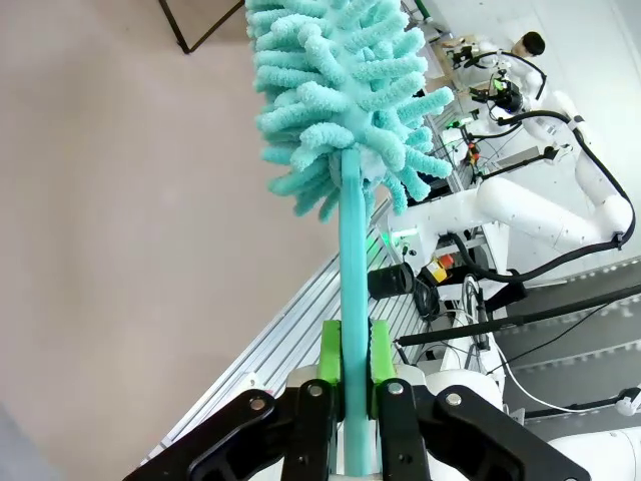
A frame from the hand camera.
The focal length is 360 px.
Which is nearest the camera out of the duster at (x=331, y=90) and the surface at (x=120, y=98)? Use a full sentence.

Between the duster at (x=331, y=90) and the surface at (x=120, y=98), the one more in the foreground is the duster at (x=331, y=90).

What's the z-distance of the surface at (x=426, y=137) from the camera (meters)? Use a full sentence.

The depth of the surface at (x=426, y=137) is 0.149 meters.

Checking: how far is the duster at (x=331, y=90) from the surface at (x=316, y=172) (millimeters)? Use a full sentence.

The vector from the duster at (x=331, y=90) to the surface at (x=316, y=172) has a length of 33 millimeters.

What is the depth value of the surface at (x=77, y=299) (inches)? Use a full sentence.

The camera sees the surface at (x=77, y=299) at a depth of 10.9 inches.

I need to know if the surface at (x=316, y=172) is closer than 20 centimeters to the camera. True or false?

true

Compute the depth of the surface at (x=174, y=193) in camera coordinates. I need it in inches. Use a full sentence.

Seen from the camera, the surface at (x=174, y=193) lies at a depth of 15.4 inches.

